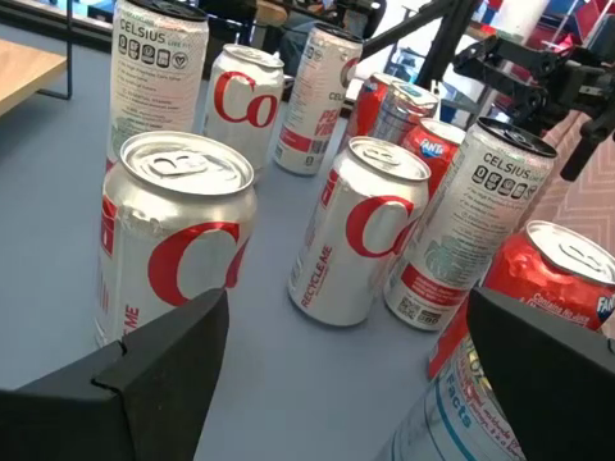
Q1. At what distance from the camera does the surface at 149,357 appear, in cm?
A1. Its depth is about 6.7 centimetres.

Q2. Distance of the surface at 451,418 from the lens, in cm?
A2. Around 14.0 centimetres.

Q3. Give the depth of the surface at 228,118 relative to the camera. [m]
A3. Its depth is about 0.374 metres.

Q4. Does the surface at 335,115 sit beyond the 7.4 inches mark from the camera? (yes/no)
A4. Yes

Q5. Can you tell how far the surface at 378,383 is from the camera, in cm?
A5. The surface at 378,383 sits about 26.0 centimetres away.

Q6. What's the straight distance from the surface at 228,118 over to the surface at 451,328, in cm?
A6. Roughly 25.6 centimetres in a straight line.

